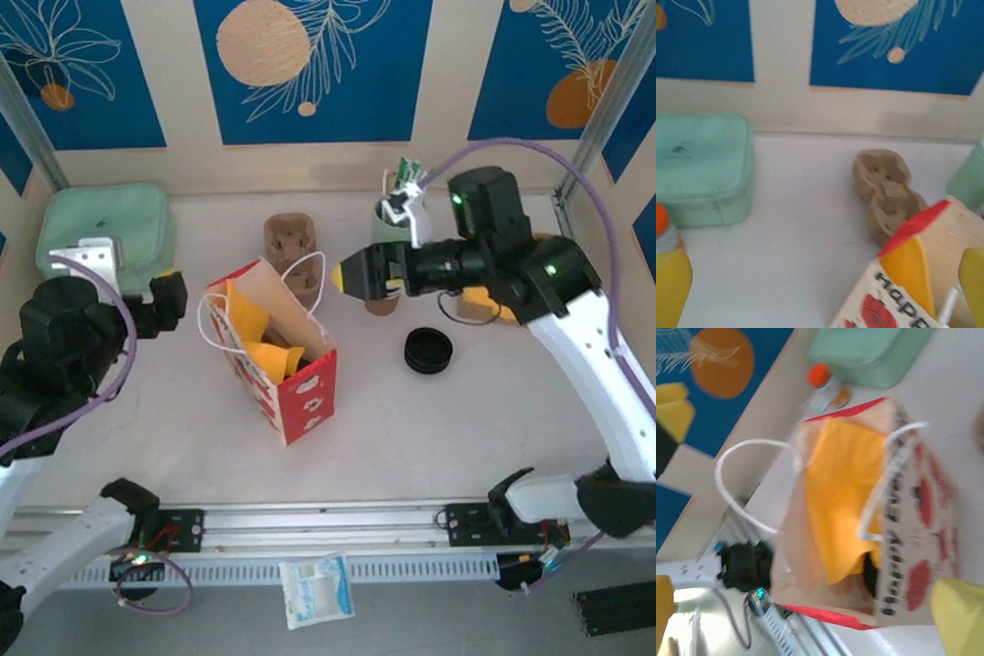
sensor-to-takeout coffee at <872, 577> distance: 35.2 centimeters
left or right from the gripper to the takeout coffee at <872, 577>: Right
